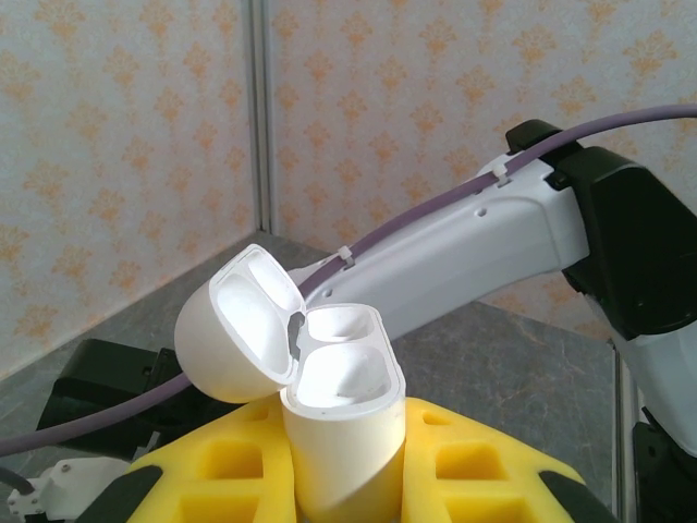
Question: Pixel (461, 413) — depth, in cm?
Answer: about 53.9 centimetres

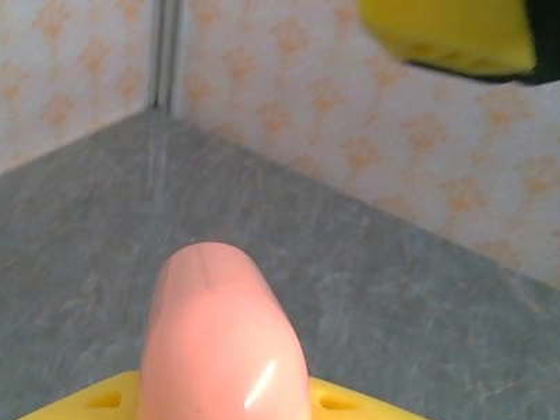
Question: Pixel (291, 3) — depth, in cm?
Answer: about 72.3 centimetres

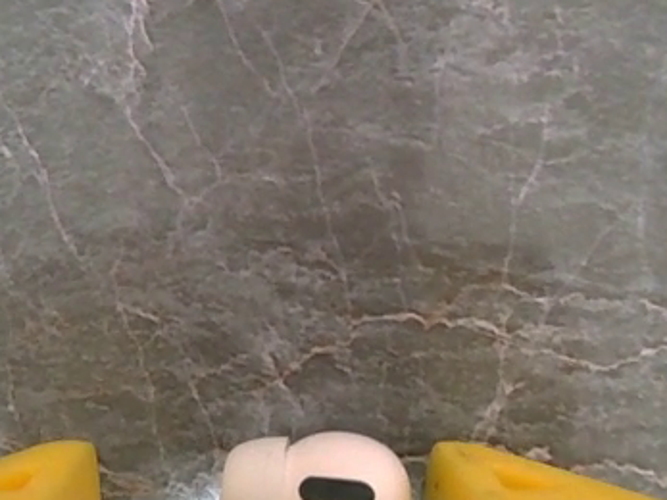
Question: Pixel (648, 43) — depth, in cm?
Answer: about 8.4 centimetres

